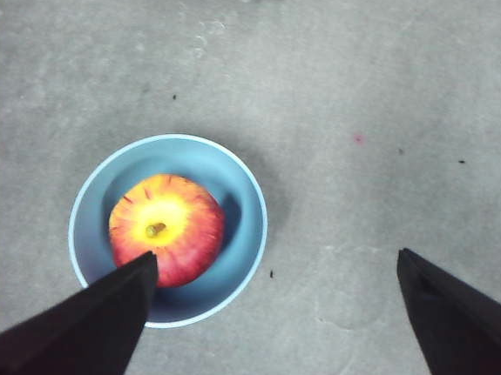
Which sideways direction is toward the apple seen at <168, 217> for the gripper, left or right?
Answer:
left
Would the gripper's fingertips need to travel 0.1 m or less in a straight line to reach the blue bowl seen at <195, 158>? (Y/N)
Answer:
N
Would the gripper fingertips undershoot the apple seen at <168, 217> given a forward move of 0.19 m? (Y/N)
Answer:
N
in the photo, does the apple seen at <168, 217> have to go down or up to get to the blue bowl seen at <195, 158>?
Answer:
up
